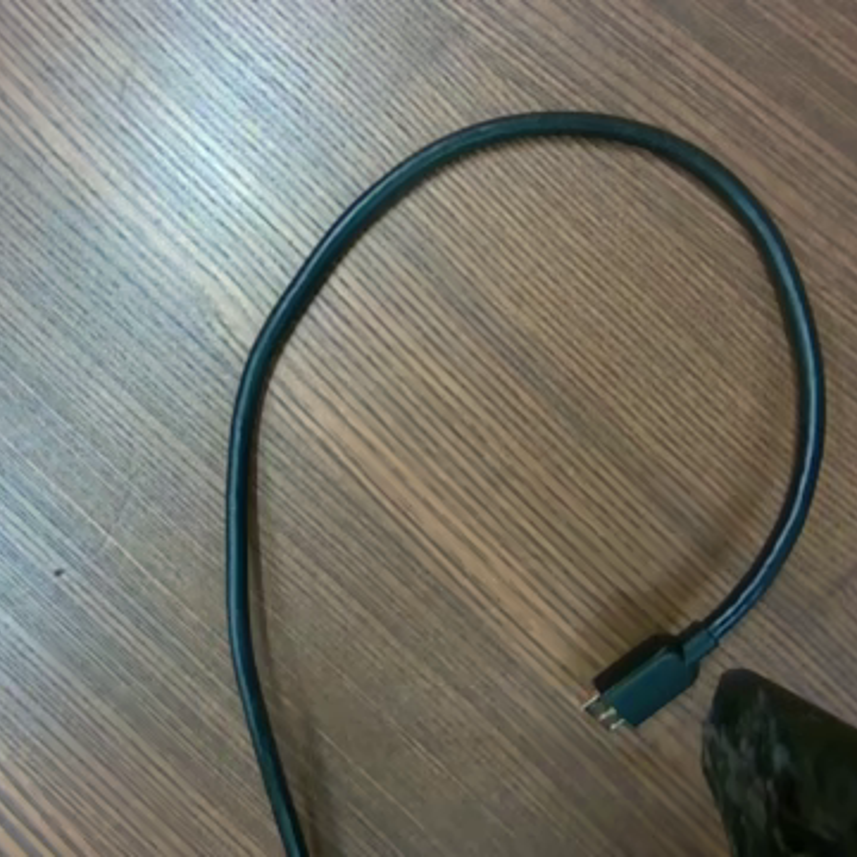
1. how wide would u say the black connector seen at x=651, y=674 is
(in mm) No need to be exact.
Looks like 15mm.
2. real length of the black connector seen at x=651, y=674? (in mm) No need to be exact.
Approximately 33mm.
3. For this image, determine the depth of the black connector seen at x=651, y=674. (in mm) No need to be exact.
Estimated at 185mm.
